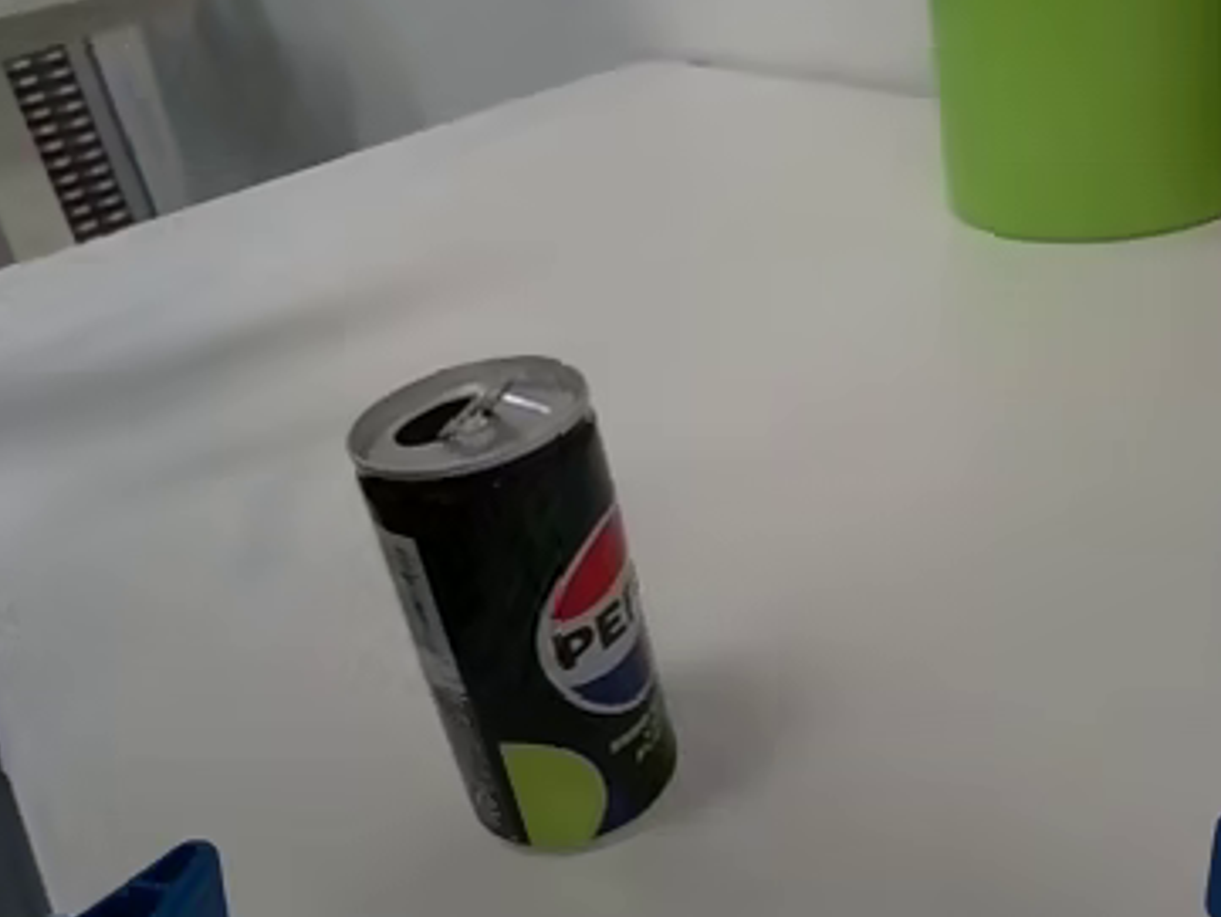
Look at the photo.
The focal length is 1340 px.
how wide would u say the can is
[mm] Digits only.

49

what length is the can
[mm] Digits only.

114

